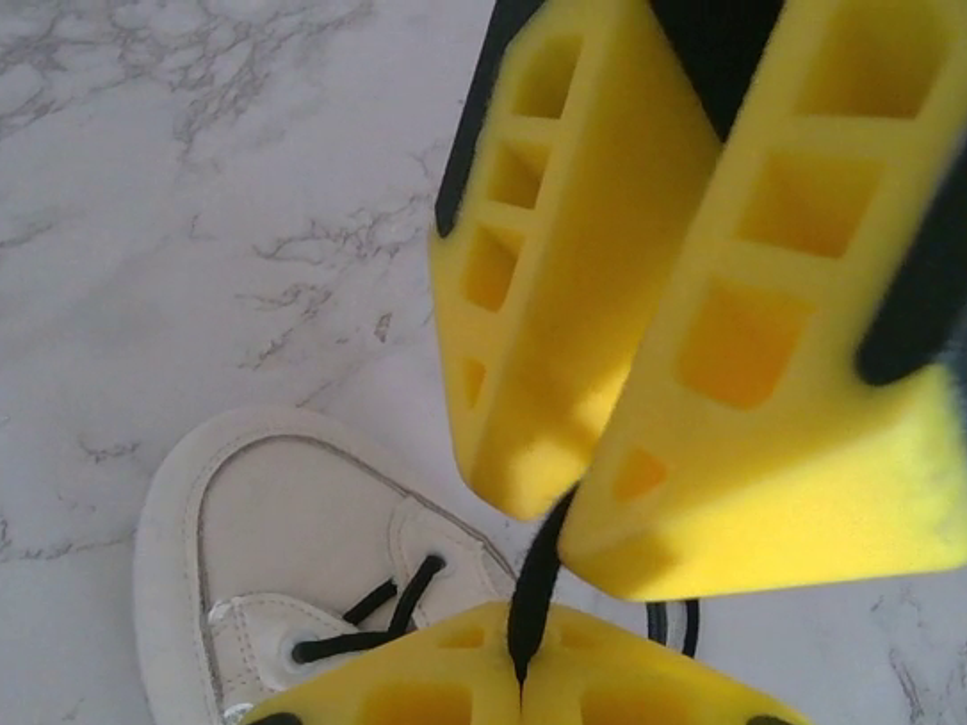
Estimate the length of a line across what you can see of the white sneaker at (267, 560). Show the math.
Real size ≈ 7.3 cm
Edge pixels: (138, 634), (410, 479)
Size in pixels = √((410 - 138)² + (634 - 479)²) = 313 px
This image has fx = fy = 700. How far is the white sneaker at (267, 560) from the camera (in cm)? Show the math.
Depth = focal length · real size / size in pixels = 700 · 7.3 / 313 = 16.3 cm
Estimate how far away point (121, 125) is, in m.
0.303
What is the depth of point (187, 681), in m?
0.151
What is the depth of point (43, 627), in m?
0.190
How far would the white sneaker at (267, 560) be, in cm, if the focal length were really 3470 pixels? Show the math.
Depth = focal length · real size / size in pixels = 3470 · 7.3 / 313 = 80.9 cm
